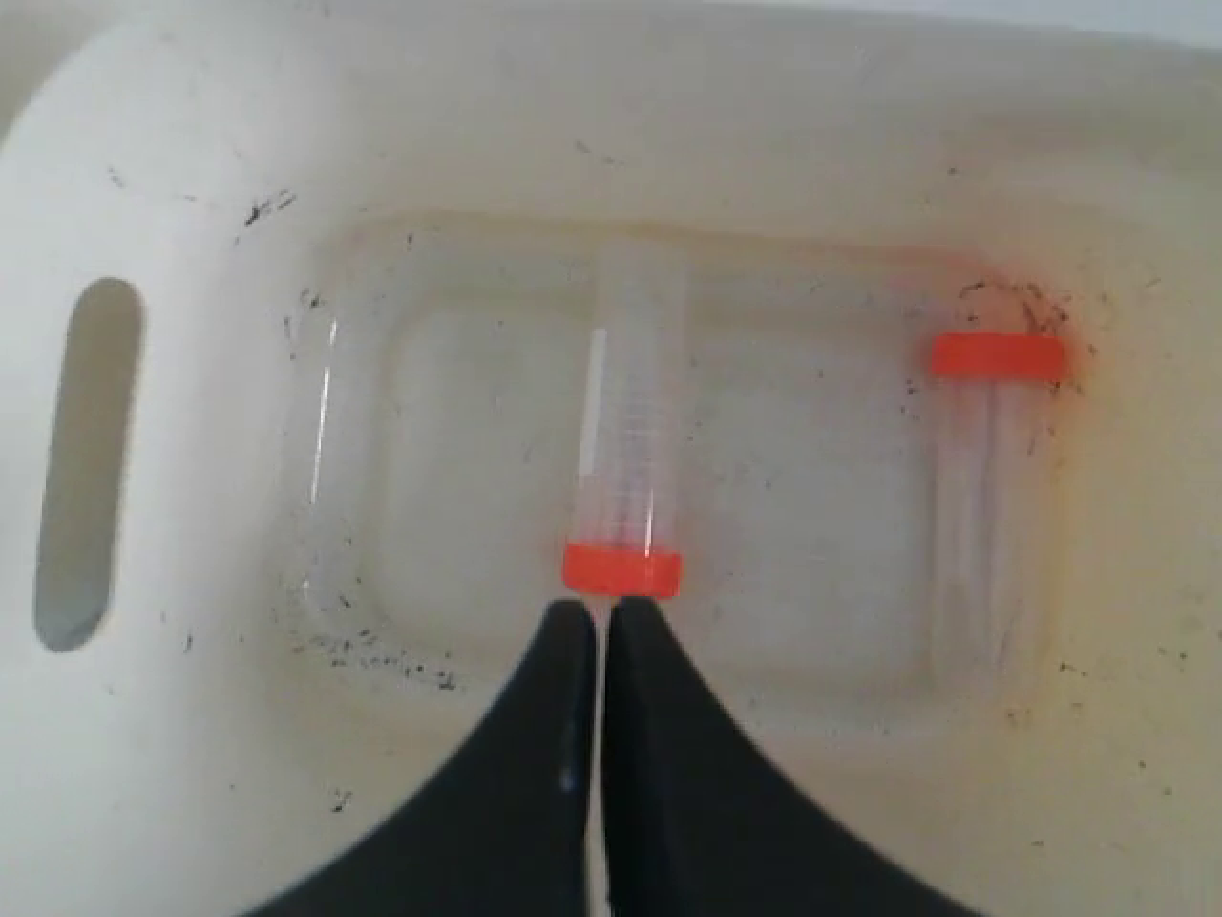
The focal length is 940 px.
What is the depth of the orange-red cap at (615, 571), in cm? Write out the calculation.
Actual span: about 3.5 cm
Edges: (564, 567), (680, 577)
Span in pixels = sqrt((680 - 564)^2 + (577 - 567)^2) = 116 px
Distance from the camera = focal length * actual span / span in pixels = 940 * 3.5 / 116 = 28.4 cm
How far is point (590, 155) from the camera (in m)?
0.224
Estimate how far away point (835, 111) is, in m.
0.190
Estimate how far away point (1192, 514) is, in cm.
21.1
